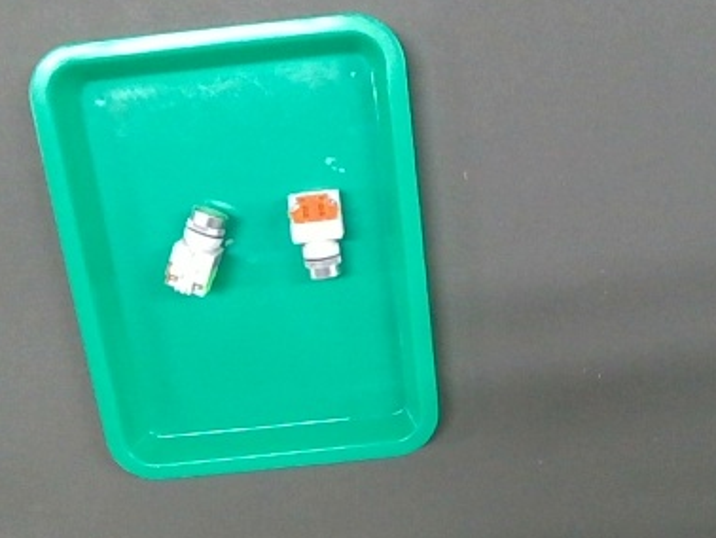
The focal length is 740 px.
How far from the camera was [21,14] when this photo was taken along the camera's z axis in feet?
1.796

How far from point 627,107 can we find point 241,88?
0.286 meters

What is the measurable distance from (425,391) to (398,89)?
226 mm

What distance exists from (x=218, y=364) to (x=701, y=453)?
41.0 cm

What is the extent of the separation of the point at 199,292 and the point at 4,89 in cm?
20.6

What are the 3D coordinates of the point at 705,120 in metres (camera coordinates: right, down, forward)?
(0.261, -0.111, 0.542)

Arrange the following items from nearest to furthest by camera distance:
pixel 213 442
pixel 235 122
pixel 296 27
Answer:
pixel 296 27, pixel 235 122, pixel 213 442

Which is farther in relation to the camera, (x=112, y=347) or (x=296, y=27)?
(x=112, y=347)

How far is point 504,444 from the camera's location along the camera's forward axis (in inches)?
23.66

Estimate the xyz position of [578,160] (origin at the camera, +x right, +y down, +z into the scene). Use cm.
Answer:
(16.7, -8.2, 55.2)

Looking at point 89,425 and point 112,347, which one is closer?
point 112,347

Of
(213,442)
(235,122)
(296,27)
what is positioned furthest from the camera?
(213,442)

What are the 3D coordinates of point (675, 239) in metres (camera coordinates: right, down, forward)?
(0.247, -0.023, 0.561)

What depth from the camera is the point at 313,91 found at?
54.8 centimetres

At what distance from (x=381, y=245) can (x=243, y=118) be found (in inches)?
5.48

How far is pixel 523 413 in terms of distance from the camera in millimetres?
595

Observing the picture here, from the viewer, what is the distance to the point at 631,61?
0.536 m

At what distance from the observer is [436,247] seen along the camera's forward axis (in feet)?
1.870

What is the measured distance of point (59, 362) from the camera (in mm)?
601

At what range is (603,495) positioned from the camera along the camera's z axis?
0.608 metres

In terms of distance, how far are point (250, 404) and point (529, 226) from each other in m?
0.265

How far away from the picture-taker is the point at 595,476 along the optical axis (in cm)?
60.4
